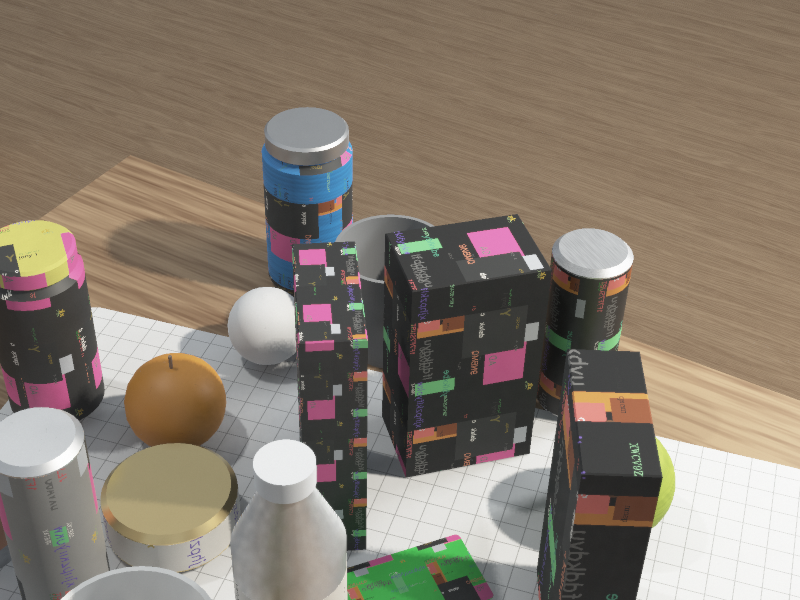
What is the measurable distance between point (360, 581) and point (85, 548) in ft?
0.553

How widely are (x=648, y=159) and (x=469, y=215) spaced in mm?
390

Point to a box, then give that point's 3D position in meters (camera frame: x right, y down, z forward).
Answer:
[462, 342], at (0.039, 0.026, 0.784)

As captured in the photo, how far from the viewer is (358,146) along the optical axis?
236.5cm

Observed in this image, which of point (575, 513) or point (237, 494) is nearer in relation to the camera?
point (575, 513)

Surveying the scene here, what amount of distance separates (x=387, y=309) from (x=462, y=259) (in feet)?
0.240

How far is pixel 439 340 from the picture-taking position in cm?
77.7

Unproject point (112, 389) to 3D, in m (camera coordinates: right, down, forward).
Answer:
(-0.206, 0.064, 0.908)

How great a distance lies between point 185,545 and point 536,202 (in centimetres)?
154.9

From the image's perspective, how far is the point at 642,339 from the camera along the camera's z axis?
1949mm

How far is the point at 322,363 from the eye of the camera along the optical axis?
69.6cm

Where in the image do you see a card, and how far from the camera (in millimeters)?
(420, 574), 783 millimeters

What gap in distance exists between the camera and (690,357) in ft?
6.294

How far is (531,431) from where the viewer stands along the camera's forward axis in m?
0.852

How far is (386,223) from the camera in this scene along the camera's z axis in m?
0.931

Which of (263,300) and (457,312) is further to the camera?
(263,300)

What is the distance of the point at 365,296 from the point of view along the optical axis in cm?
88.2

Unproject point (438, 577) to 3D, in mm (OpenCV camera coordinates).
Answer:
(24, 171, 782)

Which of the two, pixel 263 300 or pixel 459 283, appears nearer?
pixel 459 283
